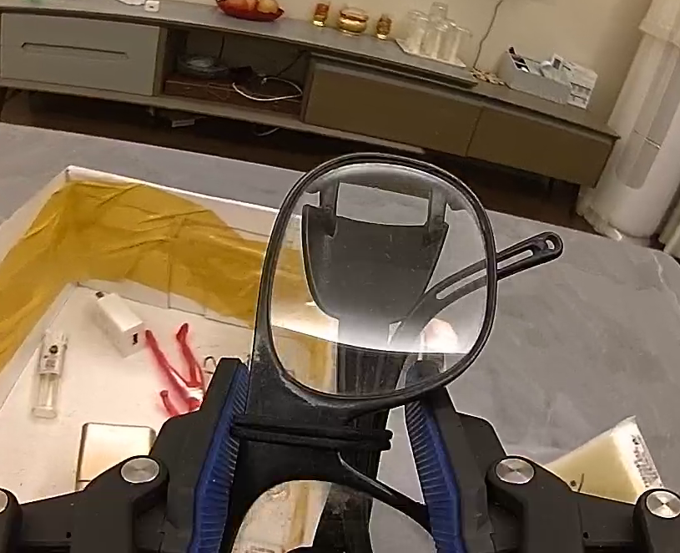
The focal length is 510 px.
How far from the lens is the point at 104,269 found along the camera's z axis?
406mm

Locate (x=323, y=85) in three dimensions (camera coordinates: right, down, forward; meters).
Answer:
(-0.051, -0.594, 1.525)

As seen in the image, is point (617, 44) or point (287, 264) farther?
point (617, 44)

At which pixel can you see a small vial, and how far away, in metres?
(48, 371), 0.333 metres

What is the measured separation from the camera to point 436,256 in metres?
0.110

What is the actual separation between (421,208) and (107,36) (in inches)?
64.85

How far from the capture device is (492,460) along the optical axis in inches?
3.33

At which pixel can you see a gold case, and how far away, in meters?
(113, 445), 0.268 meters

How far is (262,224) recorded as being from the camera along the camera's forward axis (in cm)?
37.6

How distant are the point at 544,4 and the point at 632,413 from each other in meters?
1.818

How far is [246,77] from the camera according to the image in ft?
5.463

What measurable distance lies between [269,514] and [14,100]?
2135 mm

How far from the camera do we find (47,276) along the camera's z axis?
36.0cm

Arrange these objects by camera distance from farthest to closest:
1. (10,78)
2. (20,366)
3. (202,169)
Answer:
(10,78)
(202,169)
(20,366)

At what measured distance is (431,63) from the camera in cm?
161.0

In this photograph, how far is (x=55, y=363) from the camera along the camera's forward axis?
340 millimetres

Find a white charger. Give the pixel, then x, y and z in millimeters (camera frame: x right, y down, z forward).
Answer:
(120, 323), at (-166, 38, 365)

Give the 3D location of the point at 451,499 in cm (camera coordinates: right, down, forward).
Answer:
(1.8, 3.6, 7.6)

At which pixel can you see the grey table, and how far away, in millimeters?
(617, 342), 556 millimeters

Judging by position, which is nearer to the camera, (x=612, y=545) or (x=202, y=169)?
(x=612, y=545)

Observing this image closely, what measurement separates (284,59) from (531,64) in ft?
3.207
